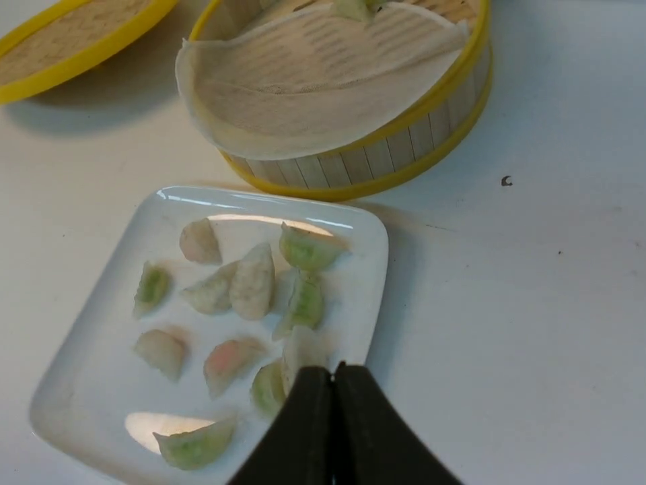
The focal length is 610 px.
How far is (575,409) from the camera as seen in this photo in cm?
37.5

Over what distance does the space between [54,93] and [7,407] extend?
1.217 ft

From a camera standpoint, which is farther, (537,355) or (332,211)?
(332,211)

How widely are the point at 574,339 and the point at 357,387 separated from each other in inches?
13.17

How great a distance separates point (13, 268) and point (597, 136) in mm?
516

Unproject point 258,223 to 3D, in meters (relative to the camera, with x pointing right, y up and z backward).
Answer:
(-0.054, 0.015, -0.507)

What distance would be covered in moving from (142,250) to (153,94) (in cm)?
20.7

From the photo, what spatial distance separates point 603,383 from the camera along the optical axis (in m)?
0.379

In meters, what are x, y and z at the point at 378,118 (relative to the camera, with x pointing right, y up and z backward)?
(0.040, 0.090, -0.444)

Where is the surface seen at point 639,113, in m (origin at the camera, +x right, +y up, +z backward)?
(0.243, 0.099, -0.478)

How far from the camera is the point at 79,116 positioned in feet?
2.163

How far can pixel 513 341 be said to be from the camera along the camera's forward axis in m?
0.407

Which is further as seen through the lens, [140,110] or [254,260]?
[140,110]

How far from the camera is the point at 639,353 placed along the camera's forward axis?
1.255ft

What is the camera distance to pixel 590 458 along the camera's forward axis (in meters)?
0.358

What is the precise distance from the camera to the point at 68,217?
580mm

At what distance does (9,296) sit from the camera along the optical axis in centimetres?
54.6

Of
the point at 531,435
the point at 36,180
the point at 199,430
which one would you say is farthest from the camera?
the point at 36,180

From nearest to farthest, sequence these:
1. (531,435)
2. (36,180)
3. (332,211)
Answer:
(531,435), (332,211), (36,180)

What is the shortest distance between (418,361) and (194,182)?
271mm

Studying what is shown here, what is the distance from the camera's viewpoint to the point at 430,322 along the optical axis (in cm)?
42.9

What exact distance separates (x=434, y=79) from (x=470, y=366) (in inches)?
8.21
